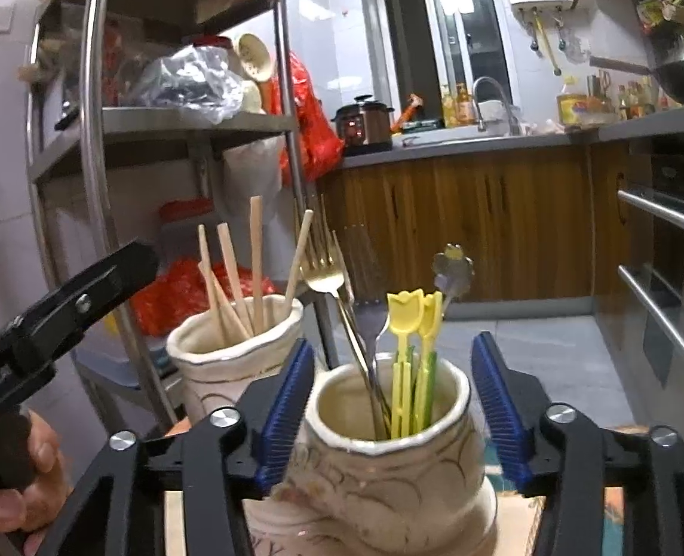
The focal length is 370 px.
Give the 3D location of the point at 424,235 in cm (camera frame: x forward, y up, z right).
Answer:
(153.2, 18.3, 34.9)

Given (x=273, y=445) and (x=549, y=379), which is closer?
(x=273, y=445)

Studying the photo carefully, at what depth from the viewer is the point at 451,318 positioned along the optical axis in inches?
63.25

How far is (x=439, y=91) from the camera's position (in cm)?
190.9

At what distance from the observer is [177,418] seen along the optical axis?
53.6 cm

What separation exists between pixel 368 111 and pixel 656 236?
1.352 metres

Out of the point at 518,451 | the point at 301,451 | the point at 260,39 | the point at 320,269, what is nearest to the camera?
the point at 518,451

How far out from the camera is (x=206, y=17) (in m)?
0.794

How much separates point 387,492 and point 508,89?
2.183 meters

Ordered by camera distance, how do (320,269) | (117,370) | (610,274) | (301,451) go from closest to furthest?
(301,451) → (320,269) → (117,370) → (610,274)

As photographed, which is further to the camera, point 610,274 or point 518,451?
point 610,274

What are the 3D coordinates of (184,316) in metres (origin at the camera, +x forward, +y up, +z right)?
(0.632, -0.073, -0.291)

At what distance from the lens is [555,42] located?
1401 mm

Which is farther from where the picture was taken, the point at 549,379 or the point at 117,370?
the point at 549,379

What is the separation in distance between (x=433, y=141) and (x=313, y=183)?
2.361 ft

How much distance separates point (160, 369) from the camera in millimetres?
543

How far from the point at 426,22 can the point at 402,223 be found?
134.3 centimetres

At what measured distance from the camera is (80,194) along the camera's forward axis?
0.688 metres

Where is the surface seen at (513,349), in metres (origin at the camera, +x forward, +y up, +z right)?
(1.271, -0.280, 0.641)

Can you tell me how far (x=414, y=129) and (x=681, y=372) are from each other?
1.875m

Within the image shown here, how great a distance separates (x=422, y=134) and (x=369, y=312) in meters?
1.934

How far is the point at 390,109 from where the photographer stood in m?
1.641

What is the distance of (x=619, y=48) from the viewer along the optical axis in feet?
3.616
